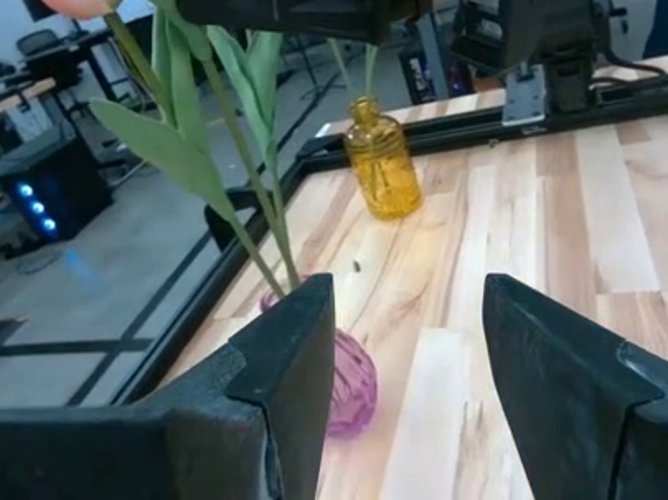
[request] Using screen coordinates where y increases downward, is the dy needed to move a cursor from the pink vase to the green leaf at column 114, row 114 positive or negative?
[reply] negative
[request] Would a depth camera at this viewpoint give the pink vase a greater depth reading than the green leaf?
[reply] yes
[request] Keeping the green leaf visible while masking the pink vase, from which side of the image should a card slide in: right or left?
[reply] right
[request] Drawing a vertical line through the pink vase, how many of the green leaf and the pink vase lie strictly to its right in the picture: none or one?
[reply] none
[request] Which direction should the pink vase be pushed, toward the camera or away from the camera, so it ends up the same distance from the lens as the green leaf?
[reply] toward the camera
